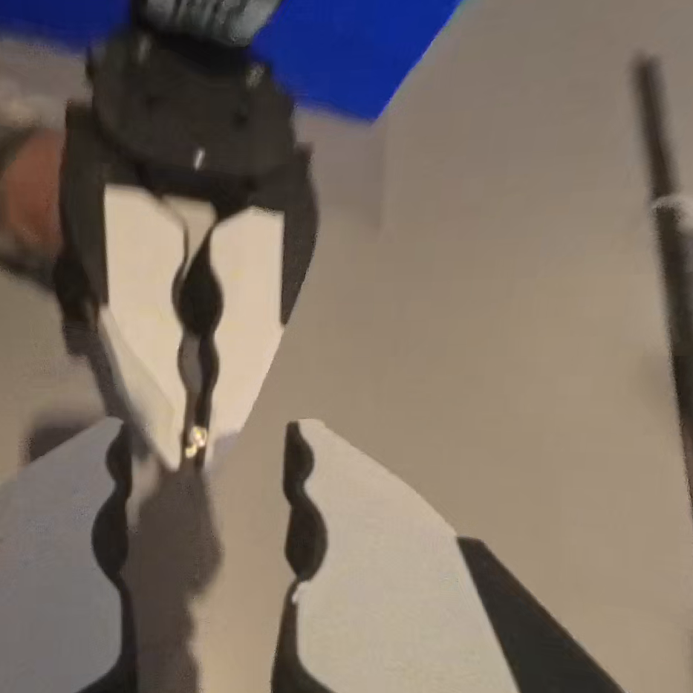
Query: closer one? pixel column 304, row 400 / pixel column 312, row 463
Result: pixel column 312, row 463
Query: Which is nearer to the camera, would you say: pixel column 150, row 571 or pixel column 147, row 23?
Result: pixel column 147, row 23
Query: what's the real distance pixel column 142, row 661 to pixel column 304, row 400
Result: approximately 17.1 centimetres
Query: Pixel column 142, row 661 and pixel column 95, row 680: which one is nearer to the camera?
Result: pixel column 95, row 680
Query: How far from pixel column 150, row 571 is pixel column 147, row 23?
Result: approximately 23.1 centimetres
